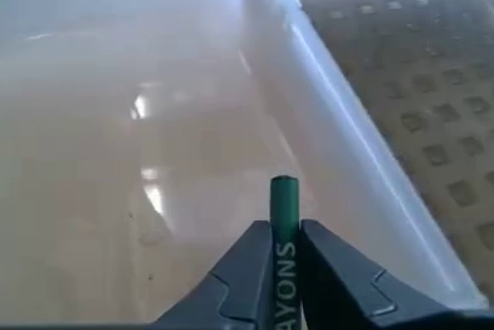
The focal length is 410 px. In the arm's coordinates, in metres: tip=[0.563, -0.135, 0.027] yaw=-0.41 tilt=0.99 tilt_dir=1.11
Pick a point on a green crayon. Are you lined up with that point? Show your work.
Green crayon: at (284, 268)
Spot straight below the gripper: (282, 236)
Gap right in the picture ≈ -0.002 m
Gap up in the picture ≈ -0.013 m
Picture right, in the arm's axes = (cos(yaw), sin(yaw)) = (cos(-0.41), sin(-0.41)) = (0.917, -0.399)
Picture up, in the arm's axes = (-sin(yaw), cos(yaw)) = (0.399, 0.917)
Move = gap right * picture right + gap up * picture up = -0.002 * (0.917, -0.399) + (-0.013) * (0.399, 0.917) = (-0.007, -0.011) m
New position = tip + move = (0.563, -0.135) + (-0.007, -0.011) = (0.556, -0.146) m
Length of the move = sqrt((-0.007)^2 + (-0.011)^2) = 0.013 m
Lined up (within 0.02 m)? 0.013 < 0.02, so yes
